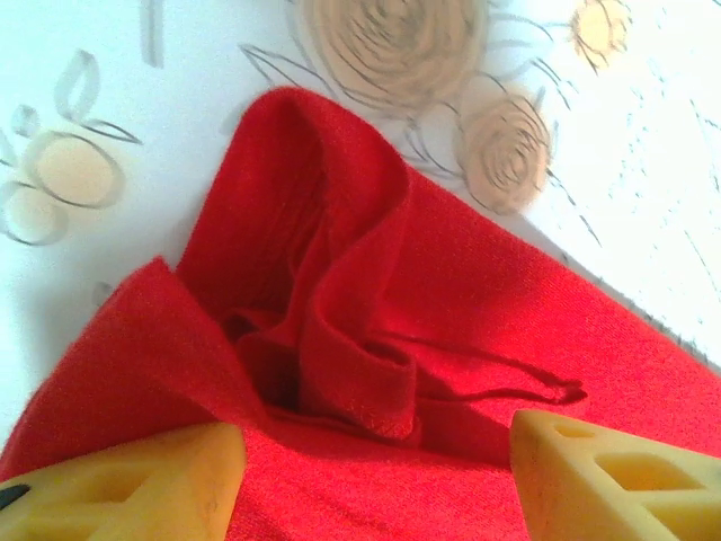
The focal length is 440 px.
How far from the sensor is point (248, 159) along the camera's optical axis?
0.265 ft

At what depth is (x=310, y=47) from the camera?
3.18 inches

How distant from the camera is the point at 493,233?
103 mm

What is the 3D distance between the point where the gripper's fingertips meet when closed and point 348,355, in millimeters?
17

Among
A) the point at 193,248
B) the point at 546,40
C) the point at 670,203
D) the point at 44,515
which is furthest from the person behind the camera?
the point at 670,203

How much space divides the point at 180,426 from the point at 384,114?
0.235 feet

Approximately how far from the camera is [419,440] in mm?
112

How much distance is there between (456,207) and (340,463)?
6.4cm

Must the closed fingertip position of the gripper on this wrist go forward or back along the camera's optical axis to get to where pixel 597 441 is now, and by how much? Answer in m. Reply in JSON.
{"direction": "back", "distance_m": 0.020}

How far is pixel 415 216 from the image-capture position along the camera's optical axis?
0.095m

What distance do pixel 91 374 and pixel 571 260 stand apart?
11.7 centimetres

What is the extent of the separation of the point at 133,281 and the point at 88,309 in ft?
0.035

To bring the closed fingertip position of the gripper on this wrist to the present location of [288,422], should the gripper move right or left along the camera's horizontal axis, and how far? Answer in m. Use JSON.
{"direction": "left", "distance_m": 0.018}

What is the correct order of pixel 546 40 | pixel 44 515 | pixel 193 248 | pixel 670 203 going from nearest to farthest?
pixel 44 515 → pixel 193 248 → pixel 546 40 → pixel 670 203

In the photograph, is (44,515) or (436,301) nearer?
(44,515)

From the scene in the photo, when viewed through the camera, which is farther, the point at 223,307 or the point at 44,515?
the point at 223,307

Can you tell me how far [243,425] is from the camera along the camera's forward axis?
0.278 ft

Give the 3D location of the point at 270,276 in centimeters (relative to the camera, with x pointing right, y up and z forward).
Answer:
(-1.9, -0.1, 8.8)

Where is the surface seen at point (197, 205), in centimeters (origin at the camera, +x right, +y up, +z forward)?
(-3.1, 1.2, 8.0)

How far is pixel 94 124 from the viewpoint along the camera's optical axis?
7.1cm

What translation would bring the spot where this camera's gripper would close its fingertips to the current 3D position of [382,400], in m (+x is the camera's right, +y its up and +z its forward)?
(0.002, 0.005, 0.005)

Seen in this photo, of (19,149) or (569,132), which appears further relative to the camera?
(569,132)

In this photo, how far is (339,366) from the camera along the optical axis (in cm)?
9.3

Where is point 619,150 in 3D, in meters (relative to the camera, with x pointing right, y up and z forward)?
(0.070, 0.033, 0.119)

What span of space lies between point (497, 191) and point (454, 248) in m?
0.019

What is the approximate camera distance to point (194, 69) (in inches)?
2.93

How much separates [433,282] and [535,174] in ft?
0.128
